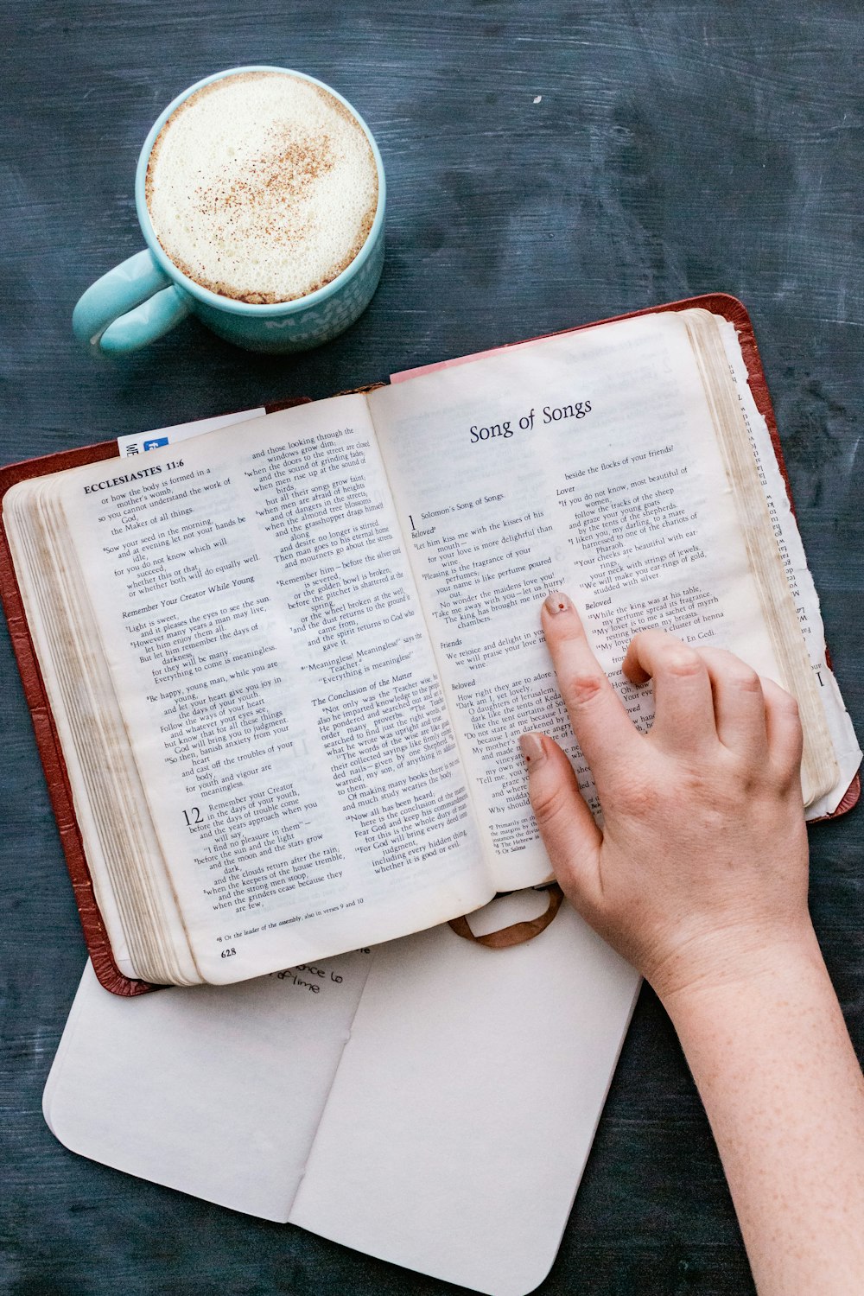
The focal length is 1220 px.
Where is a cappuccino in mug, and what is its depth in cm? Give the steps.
Pixel: (262, 187)
Endpoints: (228, 75), (295, 298)
Apparent size = sqrt((295 - 228)**2 + (298 - 75)**2) = 233 px
True size ~ 8.2 cm
Depth = focal length * true size / apparent size = 1220 * 8.2 / 233 = 42.9 cm
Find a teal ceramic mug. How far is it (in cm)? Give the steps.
Pixel: (238, 321)
Endpoints: (73, 314), (381, 246)
Apparent size = sqrt((381 - 73)**2 + (314 - 246)**2) = 315 px
True size ~ 11.6 cm
Depth = focal length * true size / apparent size = 1220 * 11.6 / 315 = 44.9 cm
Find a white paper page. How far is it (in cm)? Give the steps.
Pixel: (206, 1080)
Endpoints: (46, 1116), (344, 1046)
Apparent size = sqrt((344 - 46)**2 + (1116 - 1046)**2) = 306 px
True size ~ 13.0 cm
Depth = focal length * true size / apparent size = 1220 * 13.0 / 306 = 51.8 cm
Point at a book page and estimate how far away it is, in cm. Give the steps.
Pixel: (276, 687)
Endpoints: (209, 433), (349, 946)
Apparent size = sqrt((349 - 209)**2 + (946 - 433)**2) = 532 px
True size ~ 21.6 cm
Depth = focal length * true size / apparent size = 1220 * 21.6 / 532 = 49.5 cm
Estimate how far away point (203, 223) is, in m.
0.431
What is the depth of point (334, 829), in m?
0.495
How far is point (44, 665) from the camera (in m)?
0.508
